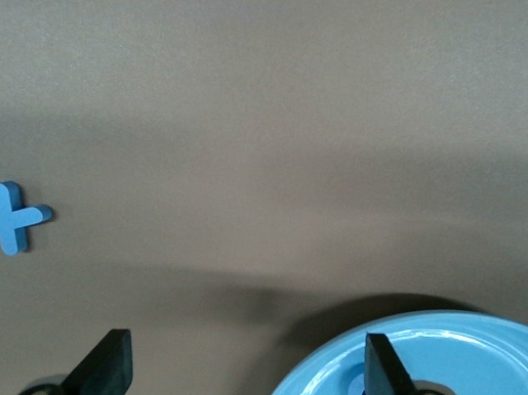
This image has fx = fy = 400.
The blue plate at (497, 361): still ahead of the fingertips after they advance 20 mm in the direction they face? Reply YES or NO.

YES

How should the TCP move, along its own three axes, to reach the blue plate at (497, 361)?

131 mm to the right, then 28 mm down, then 46 mm forward

